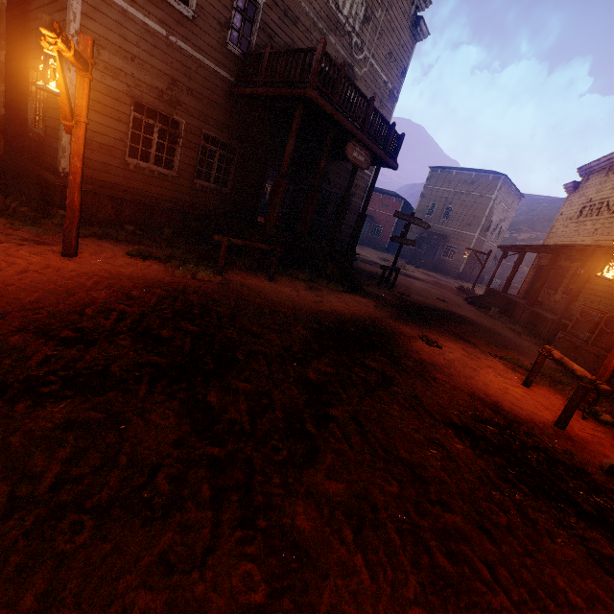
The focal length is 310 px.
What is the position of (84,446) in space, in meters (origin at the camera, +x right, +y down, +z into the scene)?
(-1.54, 0.97, 2.13)

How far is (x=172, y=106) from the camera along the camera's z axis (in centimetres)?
836

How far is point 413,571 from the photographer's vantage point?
1983mm

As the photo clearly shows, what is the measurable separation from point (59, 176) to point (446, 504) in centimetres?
959

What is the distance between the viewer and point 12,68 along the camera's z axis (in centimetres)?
900

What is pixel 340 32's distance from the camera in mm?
11680

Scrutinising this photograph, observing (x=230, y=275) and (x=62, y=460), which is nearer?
(x=62, y=460)

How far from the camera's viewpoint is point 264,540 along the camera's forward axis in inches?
74.5

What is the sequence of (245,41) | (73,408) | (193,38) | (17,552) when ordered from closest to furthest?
(17,552)
(73,408)
(193,38)
(245,41)

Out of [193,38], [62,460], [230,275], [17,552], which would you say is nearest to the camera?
[17,552]

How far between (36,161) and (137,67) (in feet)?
12.2

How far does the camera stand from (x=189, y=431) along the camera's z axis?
99.8 inches

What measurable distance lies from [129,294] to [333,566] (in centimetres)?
448

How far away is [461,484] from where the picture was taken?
2904 millimetres

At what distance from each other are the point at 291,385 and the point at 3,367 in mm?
2641

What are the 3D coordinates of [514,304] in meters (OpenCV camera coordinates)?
(10.33, -0.12, 15.27)

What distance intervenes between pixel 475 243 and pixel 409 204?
11129 millimetres

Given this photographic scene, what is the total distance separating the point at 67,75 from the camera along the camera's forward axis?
260 inches

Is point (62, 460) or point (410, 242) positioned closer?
point (62, 460)

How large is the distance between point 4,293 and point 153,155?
20.7ft

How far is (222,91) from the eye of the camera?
923cm

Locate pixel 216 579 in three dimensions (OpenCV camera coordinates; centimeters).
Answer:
(-48, 145, 164)
